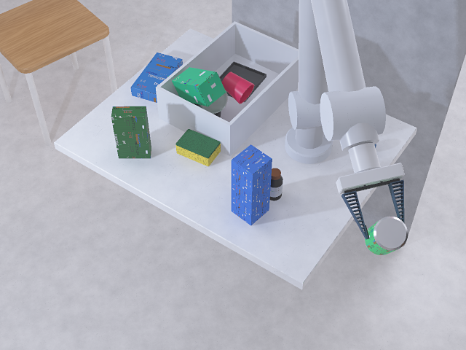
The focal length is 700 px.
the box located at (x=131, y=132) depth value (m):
1.87
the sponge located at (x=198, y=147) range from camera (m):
1.92
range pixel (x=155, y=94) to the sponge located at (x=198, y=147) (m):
0.26
